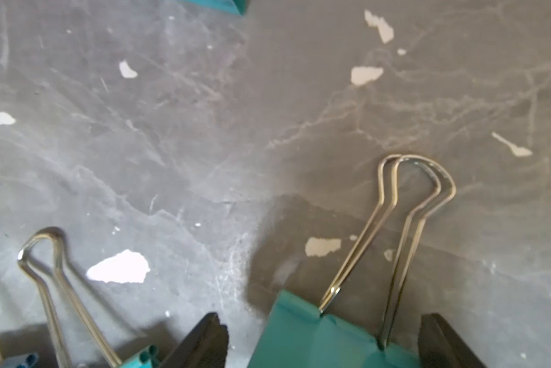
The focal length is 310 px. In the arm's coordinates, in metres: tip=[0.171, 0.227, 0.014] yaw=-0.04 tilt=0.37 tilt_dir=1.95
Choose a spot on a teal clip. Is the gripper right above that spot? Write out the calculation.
Teal clip: at (334, 366)
Spot straight below the gripper: (318, 328)
Offset right in the image ≈ 0.005 m
Offset up in the image ≈ -0.009 m
Image right, in the arm's axes = (cos(yaw), sin(yaw)) = (cos(-0.04), sin(-0.04)) = (0.999, -0.040)
Image up, in the arm's axes = (-sin(yaw), cos(yaw)) = (0.040, 0.999)
Move = offset right × image right + offset up × image up = 0.005 × (0.999, -0.040) + (-0.009) × (0.040, 0.999) = (0.005, -0.009) m
Target = tip + move = (0.171, 0.227) + (0.005, -0.009) = (0.176, 0.218) m
Length of the move = √(0.005² + (-0.009)²) = 0.010 m
Lined up (within 0.02 m)? 0.010 < 0.02, so yes
